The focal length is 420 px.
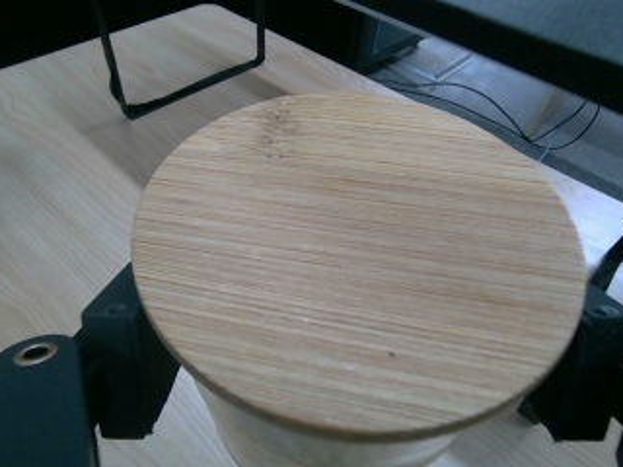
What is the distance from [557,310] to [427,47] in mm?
2235

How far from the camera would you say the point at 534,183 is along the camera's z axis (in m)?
0.078

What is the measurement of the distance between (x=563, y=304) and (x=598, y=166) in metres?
1.746

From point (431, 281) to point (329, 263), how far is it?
0.015 metres

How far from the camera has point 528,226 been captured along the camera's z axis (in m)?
0.071

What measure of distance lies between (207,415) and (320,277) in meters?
0.238

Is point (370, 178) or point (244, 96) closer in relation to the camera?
point (370, 178)

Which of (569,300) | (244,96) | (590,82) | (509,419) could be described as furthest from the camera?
(244,96)

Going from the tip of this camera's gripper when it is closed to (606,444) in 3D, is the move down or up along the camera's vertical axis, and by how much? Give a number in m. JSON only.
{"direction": "down", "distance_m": 0.128}

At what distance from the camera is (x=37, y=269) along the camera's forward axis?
31.9 cm

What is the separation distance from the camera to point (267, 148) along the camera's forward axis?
0.080 m

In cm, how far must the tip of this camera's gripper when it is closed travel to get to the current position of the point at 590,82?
11.0

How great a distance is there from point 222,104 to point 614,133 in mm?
1717

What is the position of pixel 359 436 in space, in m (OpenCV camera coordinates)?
(0.006, 0.024, 0.049)

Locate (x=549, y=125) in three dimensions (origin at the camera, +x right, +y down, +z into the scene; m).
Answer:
(0.926, -0.420, 1.665)

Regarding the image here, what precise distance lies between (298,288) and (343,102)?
0.158 feet

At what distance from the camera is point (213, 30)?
23.21 inches

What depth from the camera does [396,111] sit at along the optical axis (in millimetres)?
90

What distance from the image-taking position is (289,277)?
0.062m

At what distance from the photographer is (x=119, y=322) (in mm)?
67

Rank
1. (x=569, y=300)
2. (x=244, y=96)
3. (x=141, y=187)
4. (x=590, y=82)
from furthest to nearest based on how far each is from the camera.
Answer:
(x=244, y=96) > (x=141, y=187) > (x=590, y=82) > (x=569, y=300)

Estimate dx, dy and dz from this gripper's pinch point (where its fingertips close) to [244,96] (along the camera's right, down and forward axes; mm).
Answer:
(-84, -166, 377)

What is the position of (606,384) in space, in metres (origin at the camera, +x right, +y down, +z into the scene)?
(0.049, 0.025, 0.071)

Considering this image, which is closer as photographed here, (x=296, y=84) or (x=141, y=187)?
(x=141, y=187)

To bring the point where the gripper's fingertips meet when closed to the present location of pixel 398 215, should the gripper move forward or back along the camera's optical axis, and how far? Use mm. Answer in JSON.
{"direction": "back", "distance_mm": 42}

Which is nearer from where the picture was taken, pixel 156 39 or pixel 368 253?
pixel 368 253

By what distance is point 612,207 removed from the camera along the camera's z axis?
415mm
